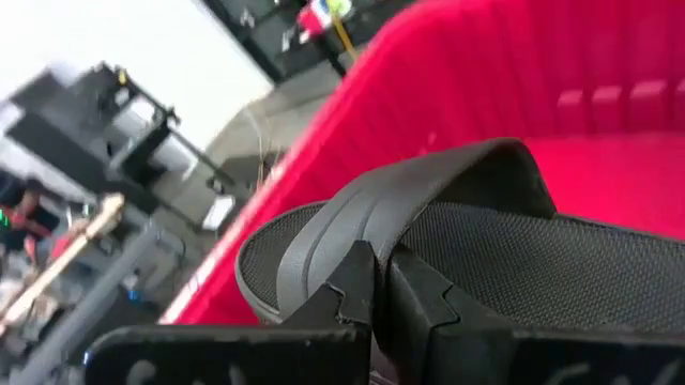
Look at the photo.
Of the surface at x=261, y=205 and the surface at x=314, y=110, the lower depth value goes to the surface at x=261, y=205.
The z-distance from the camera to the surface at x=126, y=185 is 2.71 m.
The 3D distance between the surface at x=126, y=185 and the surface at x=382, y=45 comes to 2.92 m.
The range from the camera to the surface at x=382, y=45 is 0.39 m.
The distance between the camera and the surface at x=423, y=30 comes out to 0.40 m.
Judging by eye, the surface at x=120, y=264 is 2.37 m from the camera.
